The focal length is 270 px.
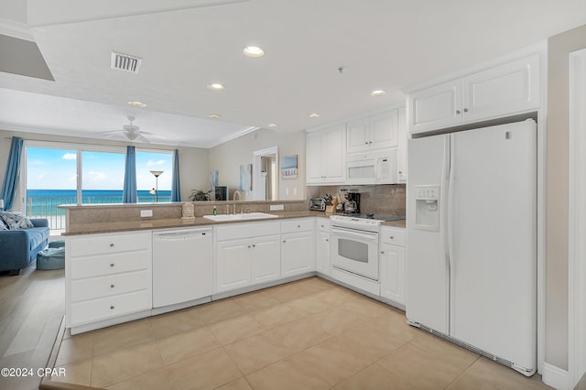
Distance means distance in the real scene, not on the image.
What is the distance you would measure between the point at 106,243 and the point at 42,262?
284 cm

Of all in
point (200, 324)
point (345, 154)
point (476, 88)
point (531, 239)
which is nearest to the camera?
point (531, 239)

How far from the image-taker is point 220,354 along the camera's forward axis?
210cm

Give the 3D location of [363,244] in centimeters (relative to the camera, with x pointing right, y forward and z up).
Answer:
(83, 316, -58)

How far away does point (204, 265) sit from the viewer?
2961 mm

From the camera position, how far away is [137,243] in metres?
2.58

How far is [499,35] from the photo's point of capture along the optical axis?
177 cm

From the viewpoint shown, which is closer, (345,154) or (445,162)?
(445,162)

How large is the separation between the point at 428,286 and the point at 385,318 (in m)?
0.60

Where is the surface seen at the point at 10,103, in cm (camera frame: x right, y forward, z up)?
(-467, 448, 151)

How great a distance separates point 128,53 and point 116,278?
6.31 feet

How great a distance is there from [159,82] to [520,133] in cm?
296

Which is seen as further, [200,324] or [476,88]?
[200,324]

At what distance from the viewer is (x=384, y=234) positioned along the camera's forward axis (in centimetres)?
294

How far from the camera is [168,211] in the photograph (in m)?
3.27

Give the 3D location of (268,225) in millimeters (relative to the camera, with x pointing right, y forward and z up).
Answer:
(-311, 3471, -394)

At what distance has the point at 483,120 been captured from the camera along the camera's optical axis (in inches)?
83.4

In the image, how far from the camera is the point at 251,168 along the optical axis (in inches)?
240

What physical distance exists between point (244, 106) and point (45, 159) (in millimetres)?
6131

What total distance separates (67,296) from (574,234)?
3.76m

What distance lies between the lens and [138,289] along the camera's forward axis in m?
2.60

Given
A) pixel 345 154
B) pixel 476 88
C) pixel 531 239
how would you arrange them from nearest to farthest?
pixel 531 239 < pixel 476 88 < pixel 345 154

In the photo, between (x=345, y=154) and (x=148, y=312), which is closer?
(x=148, y=312)
